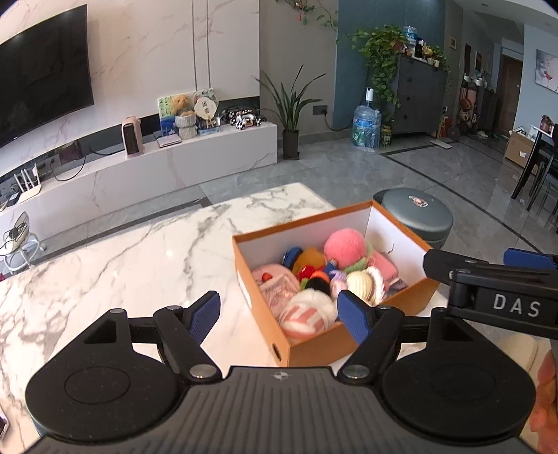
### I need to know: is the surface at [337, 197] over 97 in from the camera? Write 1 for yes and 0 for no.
0

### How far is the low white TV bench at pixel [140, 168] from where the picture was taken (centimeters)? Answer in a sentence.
In this image, the depth of the low white TV bench at pixel [140, 168] is roughly 138.0 cm.

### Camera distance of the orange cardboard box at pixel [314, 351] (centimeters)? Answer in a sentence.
The orange cardboard box at pixel [314, 351] has a depth from the camera of 29.2 cm.

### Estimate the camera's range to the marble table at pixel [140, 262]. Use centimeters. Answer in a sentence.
The marble table at pixel [140, 262] is at a depth of 51.8 cm.

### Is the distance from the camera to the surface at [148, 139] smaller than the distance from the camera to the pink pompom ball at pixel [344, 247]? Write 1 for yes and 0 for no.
0

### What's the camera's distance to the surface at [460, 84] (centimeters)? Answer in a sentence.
Relative to the camera, the surface at [460, 84] sits at a depth of 314.9 cm.

